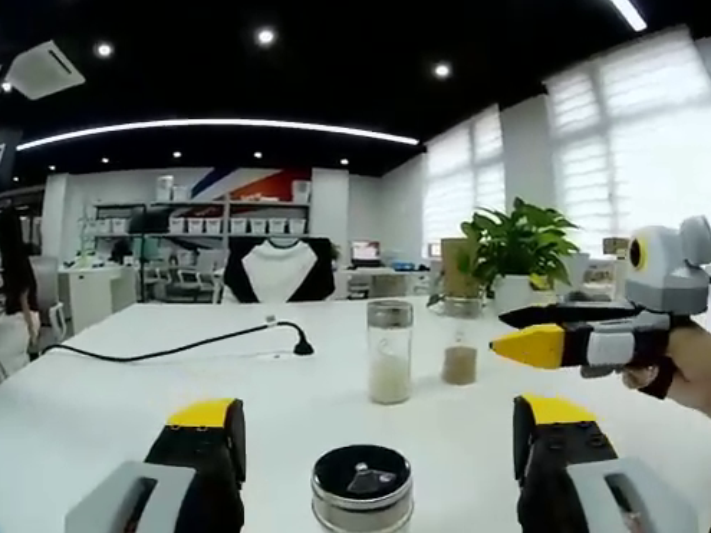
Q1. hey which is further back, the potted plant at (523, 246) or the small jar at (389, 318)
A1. That would be the potted plant.

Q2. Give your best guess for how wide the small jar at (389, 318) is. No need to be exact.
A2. 5cm, roughly.

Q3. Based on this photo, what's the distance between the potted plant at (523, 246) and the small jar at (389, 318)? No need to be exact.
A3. 63cm

